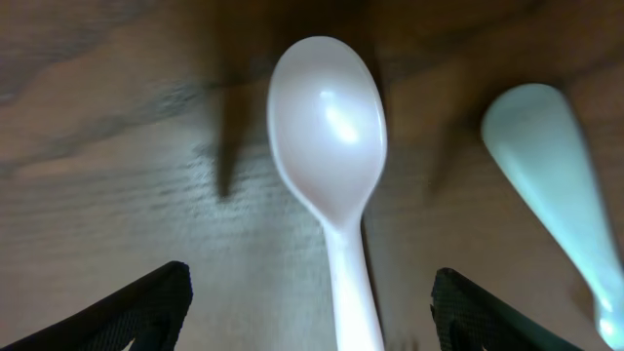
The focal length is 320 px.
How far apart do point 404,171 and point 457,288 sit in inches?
1.48

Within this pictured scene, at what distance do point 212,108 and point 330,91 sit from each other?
3.5cm

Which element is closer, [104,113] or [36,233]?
[104,113]

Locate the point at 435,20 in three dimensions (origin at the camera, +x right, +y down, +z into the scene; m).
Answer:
(0.032, -0.038, 0.079)

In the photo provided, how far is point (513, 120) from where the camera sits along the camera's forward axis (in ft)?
0.286

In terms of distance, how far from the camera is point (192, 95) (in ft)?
0.295

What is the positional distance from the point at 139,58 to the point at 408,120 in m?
0.077

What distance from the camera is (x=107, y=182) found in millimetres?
107

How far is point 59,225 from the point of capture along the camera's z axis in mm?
118

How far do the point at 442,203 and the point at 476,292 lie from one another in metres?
0.036

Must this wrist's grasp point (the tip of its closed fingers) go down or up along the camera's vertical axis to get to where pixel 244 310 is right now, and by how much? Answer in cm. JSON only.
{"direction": "down", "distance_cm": 2.6}

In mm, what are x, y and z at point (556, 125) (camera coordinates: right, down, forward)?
(69, -14, 87)

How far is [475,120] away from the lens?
0.092 metres

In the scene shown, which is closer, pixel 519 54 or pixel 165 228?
pixel 519 54

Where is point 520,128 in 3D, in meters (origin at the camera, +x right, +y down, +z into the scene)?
(0.059, -0.013, 0.088)

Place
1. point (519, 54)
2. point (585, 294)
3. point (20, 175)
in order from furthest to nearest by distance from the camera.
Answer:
point (585, 294), point (20, 175), point (519, 54)

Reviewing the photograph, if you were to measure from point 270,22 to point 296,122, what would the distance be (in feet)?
0.085

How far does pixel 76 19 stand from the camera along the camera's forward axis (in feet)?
0.263

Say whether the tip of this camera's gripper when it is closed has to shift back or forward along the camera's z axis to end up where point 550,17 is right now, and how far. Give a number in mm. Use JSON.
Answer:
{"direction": "back", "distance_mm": 17}

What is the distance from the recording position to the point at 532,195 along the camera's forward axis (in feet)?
0.321

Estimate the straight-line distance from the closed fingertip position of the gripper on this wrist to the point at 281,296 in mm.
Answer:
46

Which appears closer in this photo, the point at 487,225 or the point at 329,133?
the point at 329,133

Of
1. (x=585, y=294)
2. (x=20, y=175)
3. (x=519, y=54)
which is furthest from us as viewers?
(x=585, y=294)

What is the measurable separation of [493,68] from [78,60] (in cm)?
11.3

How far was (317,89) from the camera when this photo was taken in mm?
82

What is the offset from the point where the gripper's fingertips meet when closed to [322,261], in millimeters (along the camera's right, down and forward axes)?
(5, -1, 29)

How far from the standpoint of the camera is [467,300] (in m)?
0.075
